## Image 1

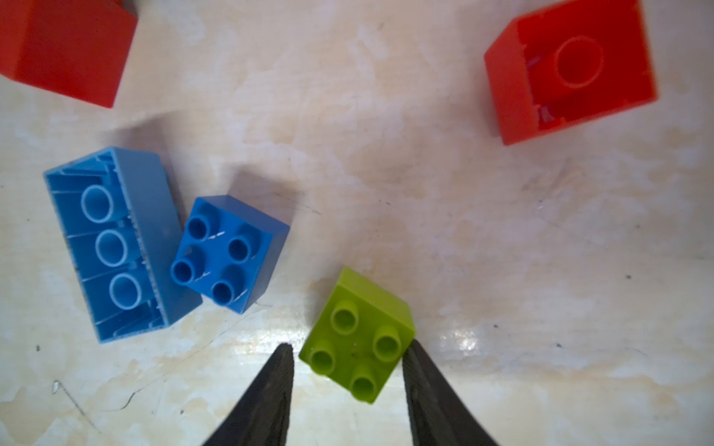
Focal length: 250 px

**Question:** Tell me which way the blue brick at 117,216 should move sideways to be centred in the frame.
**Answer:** right

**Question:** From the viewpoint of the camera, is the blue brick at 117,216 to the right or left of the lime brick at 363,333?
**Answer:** left

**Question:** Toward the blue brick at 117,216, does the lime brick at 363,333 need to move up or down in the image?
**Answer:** up

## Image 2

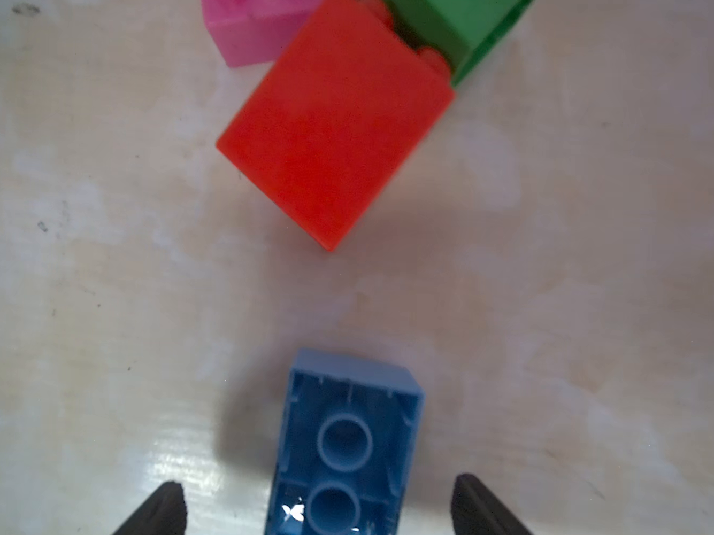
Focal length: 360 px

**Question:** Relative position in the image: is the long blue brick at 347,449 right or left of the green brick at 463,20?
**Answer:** left

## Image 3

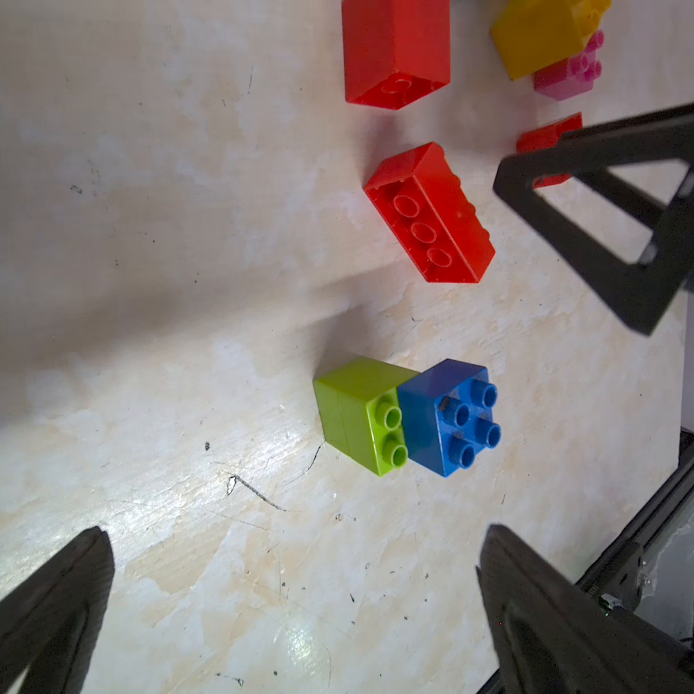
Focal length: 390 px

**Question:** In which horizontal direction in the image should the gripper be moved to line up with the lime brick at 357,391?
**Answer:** right

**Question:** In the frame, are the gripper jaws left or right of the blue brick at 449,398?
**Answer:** left

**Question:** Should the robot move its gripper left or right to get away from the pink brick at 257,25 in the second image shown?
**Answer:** right

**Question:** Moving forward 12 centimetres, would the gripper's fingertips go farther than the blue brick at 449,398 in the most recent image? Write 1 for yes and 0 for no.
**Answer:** 1

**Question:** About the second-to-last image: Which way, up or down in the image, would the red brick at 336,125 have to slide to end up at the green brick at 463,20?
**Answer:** up

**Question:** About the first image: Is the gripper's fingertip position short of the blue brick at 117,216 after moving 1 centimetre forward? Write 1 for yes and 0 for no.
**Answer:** 1

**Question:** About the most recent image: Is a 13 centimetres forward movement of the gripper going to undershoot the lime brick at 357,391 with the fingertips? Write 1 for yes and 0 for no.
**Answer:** 0

